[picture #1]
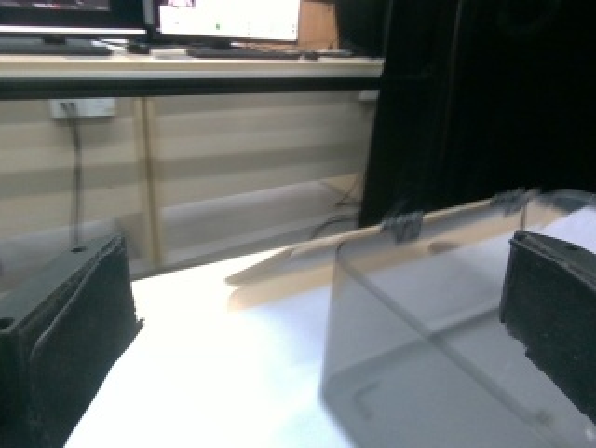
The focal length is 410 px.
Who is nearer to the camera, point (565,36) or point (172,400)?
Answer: point (172,400)
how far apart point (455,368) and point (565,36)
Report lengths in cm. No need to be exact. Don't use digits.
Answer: one hundred thirty-seven centimetres
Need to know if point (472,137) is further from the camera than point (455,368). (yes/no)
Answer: yes
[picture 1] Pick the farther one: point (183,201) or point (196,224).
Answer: point (196,224)
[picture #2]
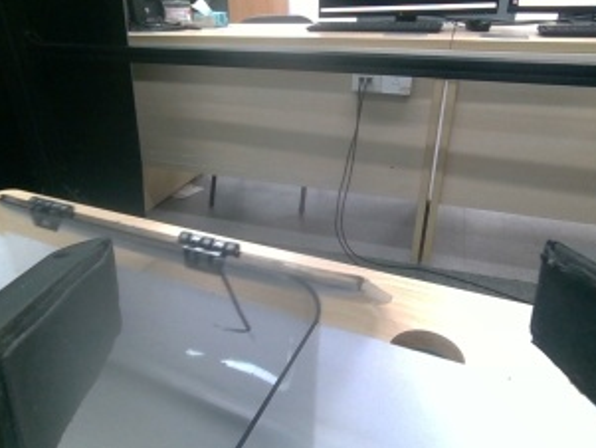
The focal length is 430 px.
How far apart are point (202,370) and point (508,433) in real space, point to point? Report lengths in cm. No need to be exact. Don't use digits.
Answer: sixteen centimetres
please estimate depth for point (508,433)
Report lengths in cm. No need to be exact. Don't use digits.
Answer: twenty-one centimetres
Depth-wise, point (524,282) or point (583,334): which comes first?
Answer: point (583,334)
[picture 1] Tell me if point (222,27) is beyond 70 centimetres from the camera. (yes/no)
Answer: yes
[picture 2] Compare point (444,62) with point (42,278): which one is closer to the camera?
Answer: point (42,278)
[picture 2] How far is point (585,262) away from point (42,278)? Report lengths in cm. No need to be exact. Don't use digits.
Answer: nine centimetres
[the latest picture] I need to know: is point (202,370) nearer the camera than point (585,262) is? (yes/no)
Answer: no
